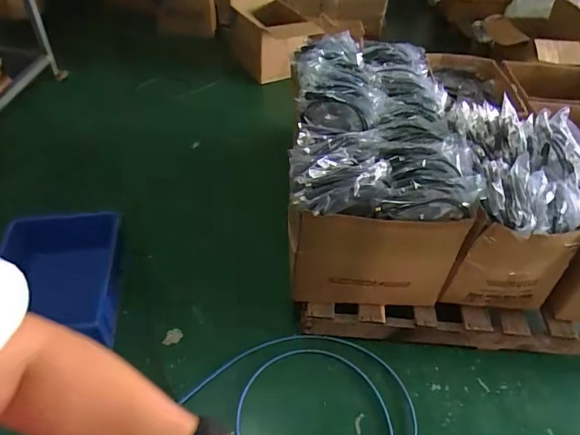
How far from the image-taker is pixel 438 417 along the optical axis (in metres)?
1.278

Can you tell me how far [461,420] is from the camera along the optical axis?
50.24 inches

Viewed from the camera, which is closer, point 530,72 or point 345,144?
point 345,144

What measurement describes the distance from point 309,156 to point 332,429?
33.25 inches

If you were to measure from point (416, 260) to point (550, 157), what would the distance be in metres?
0.540

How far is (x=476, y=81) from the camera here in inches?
73.46

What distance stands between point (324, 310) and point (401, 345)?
1.007 feet

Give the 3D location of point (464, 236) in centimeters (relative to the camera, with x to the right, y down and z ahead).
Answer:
(48.0, 5.2, 114.6)

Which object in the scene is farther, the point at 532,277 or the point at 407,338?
the point at 407,338

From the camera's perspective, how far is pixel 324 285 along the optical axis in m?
1.296

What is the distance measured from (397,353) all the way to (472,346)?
9.99 inches

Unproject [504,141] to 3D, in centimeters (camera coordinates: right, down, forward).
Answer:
(67.3, -23.8, 129.9)

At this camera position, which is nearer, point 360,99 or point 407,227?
point 407,227

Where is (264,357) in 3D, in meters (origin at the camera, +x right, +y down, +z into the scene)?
(-0.080, 0.464, 1.423)

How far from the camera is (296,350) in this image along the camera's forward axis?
1.421 m

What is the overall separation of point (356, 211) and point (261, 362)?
0.633m

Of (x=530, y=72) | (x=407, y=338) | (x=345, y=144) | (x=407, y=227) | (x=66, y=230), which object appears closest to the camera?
(x=407, y=227)

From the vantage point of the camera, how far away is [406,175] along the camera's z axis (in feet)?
3.897

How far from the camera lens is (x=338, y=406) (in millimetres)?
1341

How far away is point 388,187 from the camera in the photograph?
1103 millimetres

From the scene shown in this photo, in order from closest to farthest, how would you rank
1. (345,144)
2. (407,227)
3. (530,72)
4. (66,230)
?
(407,227)
(345,144)
(66,230)
(530,72)

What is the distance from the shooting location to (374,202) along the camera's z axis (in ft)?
3.663

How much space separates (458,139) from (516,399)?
0.840 meters
